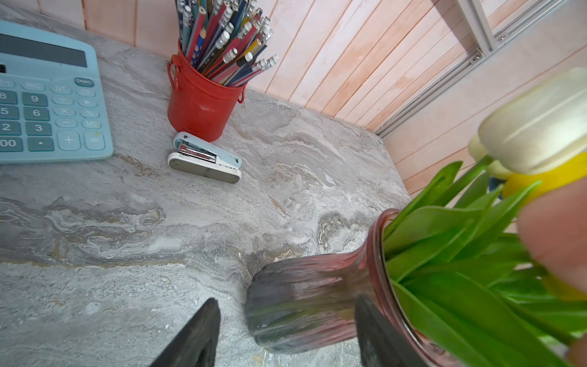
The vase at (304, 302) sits 19 cm from the camera.
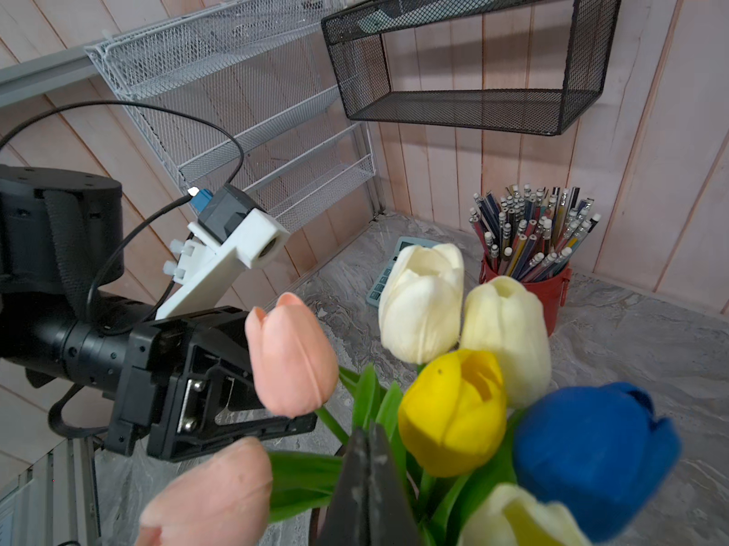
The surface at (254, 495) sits 11 cm from the camera.
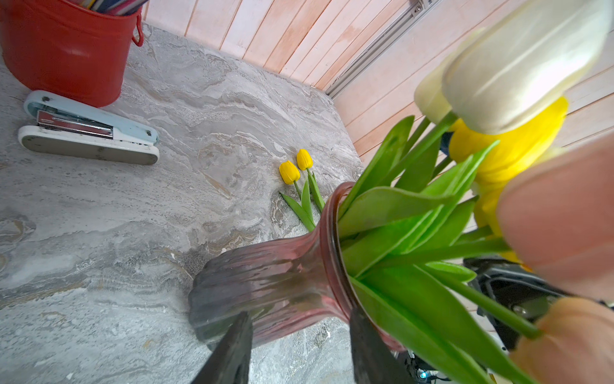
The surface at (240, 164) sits 37 cm from the camera.
